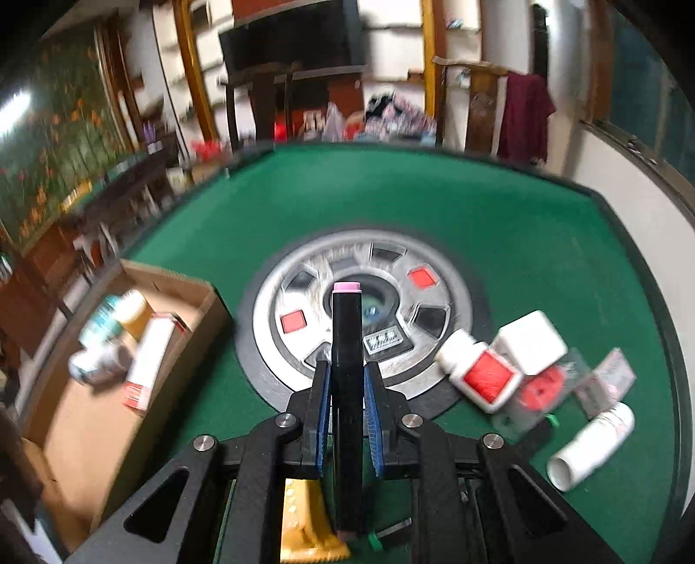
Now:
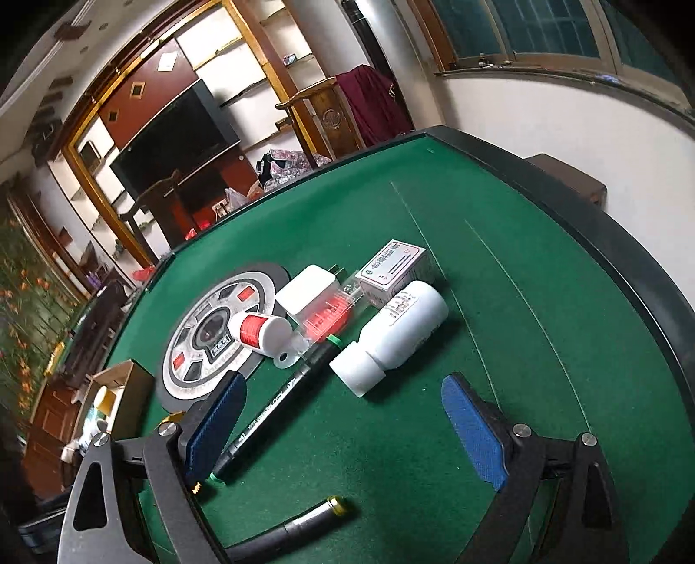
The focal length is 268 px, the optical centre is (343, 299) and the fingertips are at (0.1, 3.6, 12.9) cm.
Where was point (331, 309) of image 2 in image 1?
[550, 382]
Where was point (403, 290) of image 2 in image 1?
[615, 408]
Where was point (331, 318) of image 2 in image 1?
[550, 392]
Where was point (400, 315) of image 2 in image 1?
[618, 437]
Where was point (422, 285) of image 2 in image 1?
[628, 413]
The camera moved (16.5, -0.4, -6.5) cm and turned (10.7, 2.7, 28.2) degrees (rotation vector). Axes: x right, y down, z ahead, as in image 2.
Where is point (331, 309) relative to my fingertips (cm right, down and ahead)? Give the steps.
In image 1: (550, 382)
Lens distortion: too large to triangulate
Depth by eye ≈ 21.3 cm
Right of the camera = (x - centre x) · depth / focal length = (331 - 343) · 21.3 / 268 = -1.0 cm
Down from the camera = (y - centre y) · depth / focal length = (309 - 299) · 21.3 / 268 = 0.8 cm
From the fingertips = (right, down, depth) - fingertips = (-1.0, 0.8, 21.3) - (0.1, 3.6, 12.9) = (-1.1, -2.8, 8.4) cm
Between the fingers? no
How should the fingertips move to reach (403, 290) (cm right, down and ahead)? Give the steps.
In image 1: (615, 408)
Lens distortion: too large to triangulate
Depth by eye ≈ 16.8 cm
Right of the camera = (x - centre x) · depth / focal length = (403 - 343) · 16.8 / 268 = 3.8 cm
Down from the camera = (y - centre y) · depth / focal length = (290 - 299) · 16.8 / 268 = -0.6 cm
From the fingertips = (right, down, depth) - fingertips = (3.8, -0.6, 16.8) - (0.1, 3.6, 12.9) = (3.7, -4.2, 3.9) cm
Between the fingers? no
